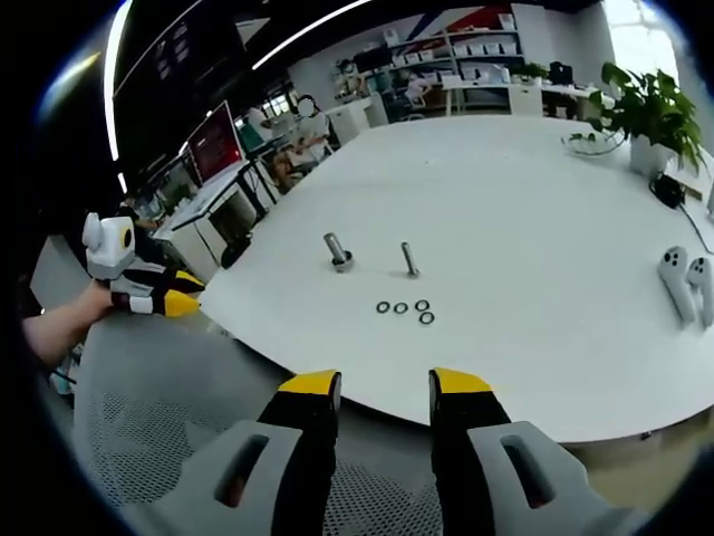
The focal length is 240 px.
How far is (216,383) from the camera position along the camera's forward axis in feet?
1.03

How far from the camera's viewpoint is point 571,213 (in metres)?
0.31

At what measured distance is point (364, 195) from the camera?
22.20 inches

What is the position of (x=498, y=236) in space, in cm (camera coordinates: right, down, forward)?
(19.5, -5.0, 33.8)

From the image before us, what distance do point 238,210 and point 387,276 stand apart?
2125 millimetres

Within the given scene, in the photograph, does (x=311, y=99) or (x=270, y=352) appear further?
(x=311, y=99)

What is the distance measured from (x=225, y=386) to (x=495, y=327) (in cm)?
42.1

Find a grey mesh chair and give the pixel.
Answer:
(169, 413)

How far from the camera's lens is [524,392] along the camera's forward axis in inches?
7.12

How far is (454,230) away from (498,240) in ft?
0.25

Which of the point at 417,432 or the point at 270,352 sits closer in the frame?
the point at 417,432

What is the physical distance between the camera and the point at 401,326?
28.9 centimetres

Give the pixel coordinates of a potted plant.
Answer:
[647, 106]

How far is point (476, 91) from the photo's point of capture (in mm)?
3409

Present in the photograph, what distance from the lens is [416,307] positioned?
30.0 cm

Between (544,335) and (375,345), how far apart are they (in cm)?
20.7

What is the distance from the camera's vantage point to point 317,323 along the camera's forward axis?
335mm

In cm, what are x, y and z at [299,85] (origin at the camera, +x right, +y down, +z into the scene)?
(-186.4, -447.4, 428.9)

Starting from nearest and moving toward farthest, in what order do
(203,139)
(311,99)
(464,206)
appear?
1. (464,206)
2. (203,139)
3. (311,99)
